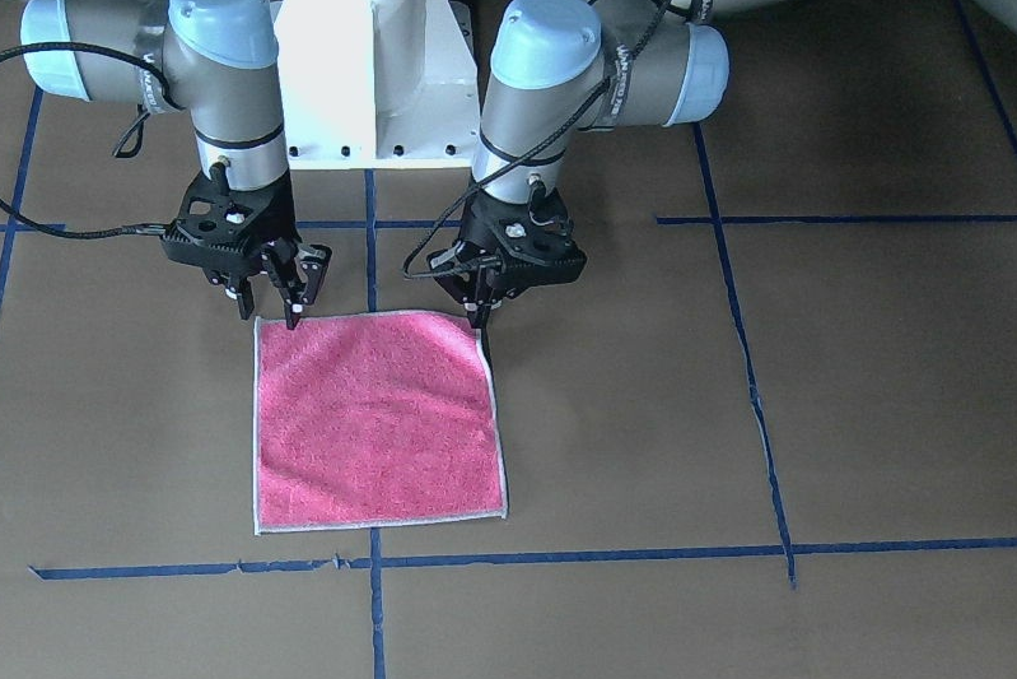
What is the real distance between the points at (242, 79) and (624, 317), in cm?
47.8
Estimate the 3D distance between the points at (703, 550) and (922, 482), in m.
0.246
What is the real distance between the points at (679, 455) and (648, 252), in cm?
25.6
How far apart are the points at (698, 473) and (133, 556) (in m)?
0.557
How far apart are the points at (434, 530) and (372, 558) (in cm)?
6.6
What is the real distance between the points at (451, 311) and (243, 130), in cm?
30.8
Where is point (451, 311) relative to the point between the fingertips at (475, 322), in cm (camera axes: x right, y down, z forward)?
-2.5, -1.5, 1.7
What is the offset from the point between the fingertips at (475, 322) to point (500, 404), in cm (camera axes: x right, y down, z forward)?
2.5, 8.7, -1.8
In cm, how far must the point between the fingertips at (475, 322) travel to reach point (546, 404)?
11.4
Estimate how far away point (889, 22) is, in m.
1.177
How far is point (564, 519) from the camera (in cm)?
86.0
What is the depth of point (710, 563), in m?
0.848
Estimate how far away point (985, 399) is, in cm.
93.6
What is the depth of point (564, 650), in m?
0.808
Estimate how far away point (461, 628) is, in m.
0.812
